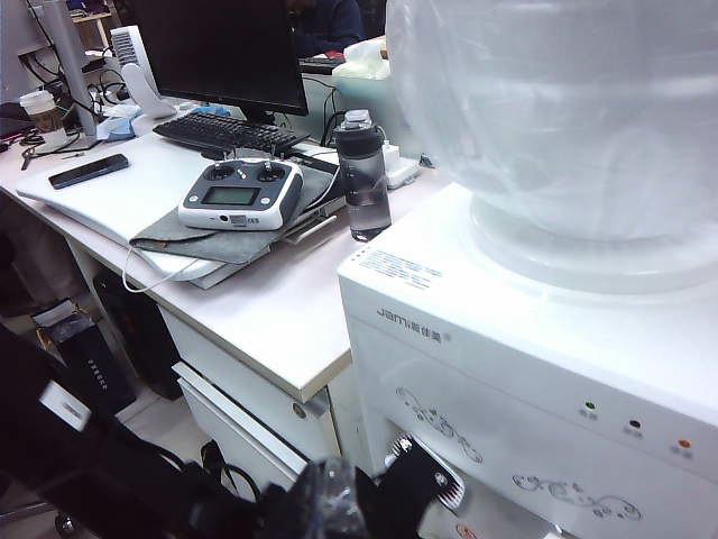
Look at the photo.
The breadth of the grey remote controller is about 17.6 centimeters.
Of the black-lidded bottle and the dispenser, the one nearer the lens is the dispenser.
